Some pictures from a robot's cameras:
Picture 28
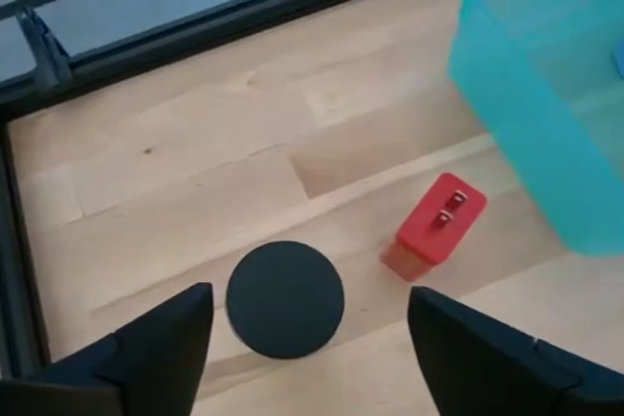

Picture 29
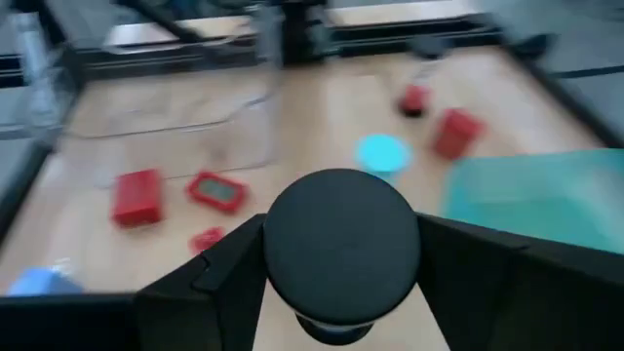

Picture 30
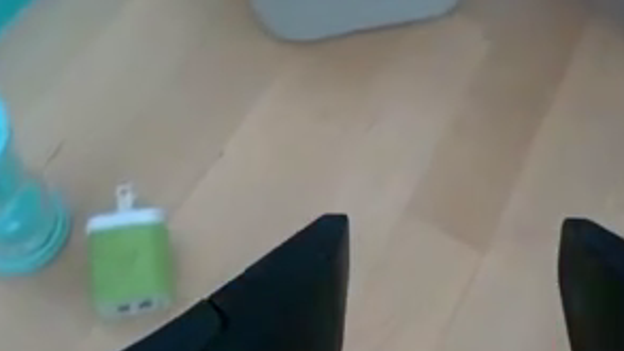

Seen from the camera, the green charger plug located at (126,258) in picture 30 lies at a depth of 28.5 centimetres.
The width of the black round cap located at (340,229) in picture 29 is 4.4 centimetres.
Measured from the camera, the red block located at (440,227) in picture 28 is 20.9 centimetres away.
